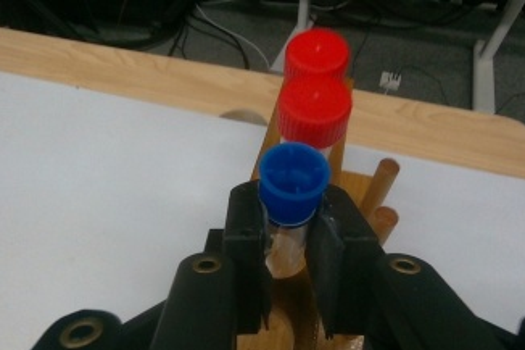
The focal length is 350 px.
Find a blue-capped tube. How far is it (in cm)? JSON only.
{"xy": [295, 166], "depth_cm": 7.7}
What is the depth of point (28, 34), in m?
0.415
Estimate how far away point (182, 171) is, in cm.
25.5
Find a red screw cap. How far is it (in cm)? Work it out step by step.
Position in the image: (314, 100)
Edges: (279, 102), (348, 118)
Size in pixels = sqrt((348 - 279)^2 + (118 - 102)^2) = 71 px
Real size ≈ 2.0 cm
Distance from the camera = focal length * real size / size in pixels = 350 * 2.0 / 71 = 9.9 cm
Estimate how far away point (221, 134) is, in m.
0.278
